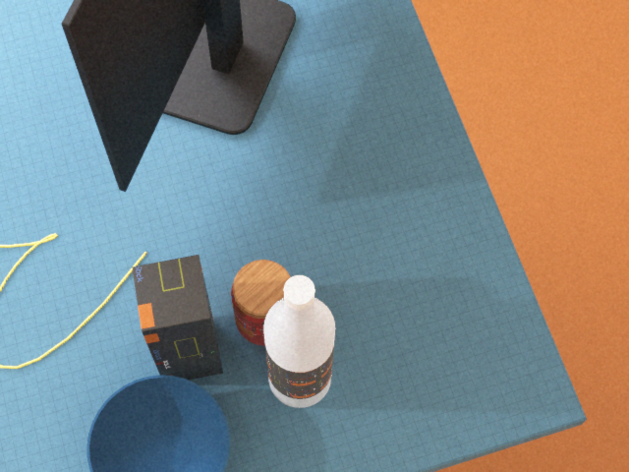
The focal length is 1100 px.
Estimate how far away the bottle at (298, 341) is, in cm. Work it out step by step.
Physical span ≈ 7.1 cm
Endpoints: (265, 341), (333, 341)
Span in the image = 333 − 265 = 68 px
Depth = focal length × physical span ÷ span in the image = 1100 × 7.1 ÷ 68 = 114.9 cm
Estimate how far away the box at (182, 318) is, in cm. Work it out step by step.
Physical span ≈ 7.4 cm
Endpoints: (141, 327), (211, 313)
Span in the image = √((211 − 141)² + (327 − 313)²) = 71 px
Depth = focal length × physical span ÷ span in the image = 1100 × 7.4 ÷ 71 = 114.6 cm
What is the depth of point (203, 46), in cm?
151.4
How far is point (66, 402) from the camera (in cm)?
132.4
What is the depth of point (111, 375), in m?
1.338
